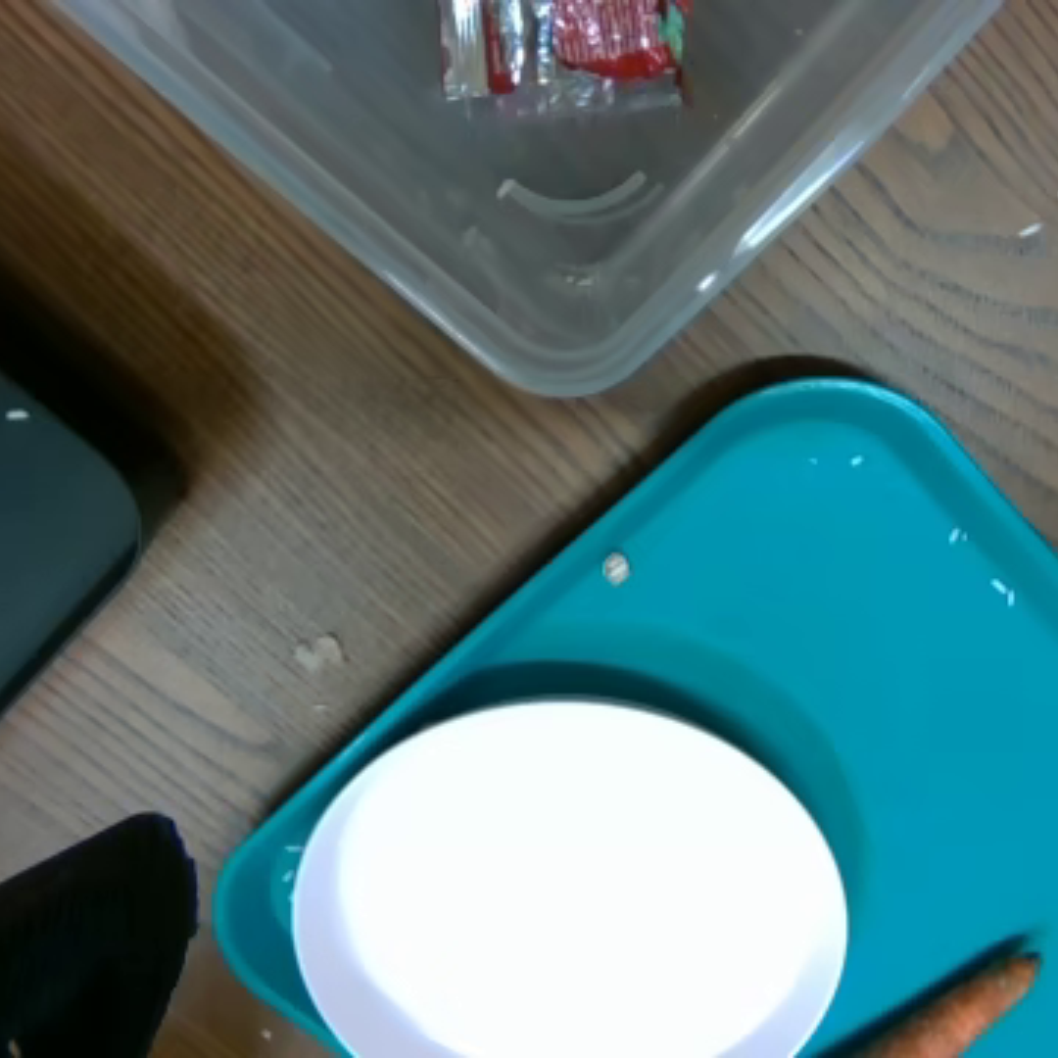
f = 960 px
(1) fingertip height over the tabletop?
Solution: 8.1 inches
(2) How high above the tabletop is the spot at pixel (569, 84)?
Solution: 1.7 inches
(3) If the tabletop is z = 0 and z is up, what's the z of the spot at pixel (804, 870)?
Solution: 0.7 inches
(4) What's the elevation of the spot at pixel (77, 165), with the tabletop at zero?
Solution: 0.0 inches
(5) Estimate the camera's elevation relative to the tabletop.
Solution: 11.2 inches
